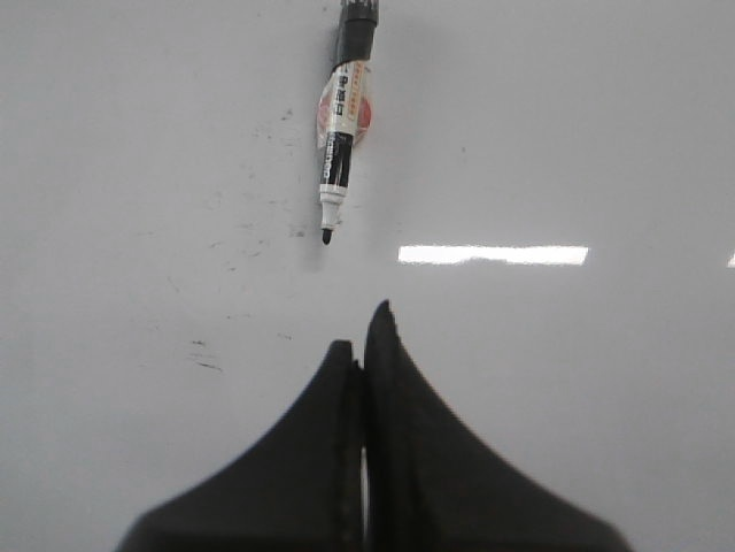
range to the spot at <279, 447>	78 mm
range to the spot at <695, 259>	323 mm
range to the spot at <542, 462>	311 mm
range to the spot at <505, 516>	60 mm
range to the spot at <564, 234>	325 mm
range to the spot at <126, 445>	311 mm
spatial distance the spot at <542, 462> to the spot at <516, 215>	138 mm
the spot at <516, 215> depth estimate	326 mm
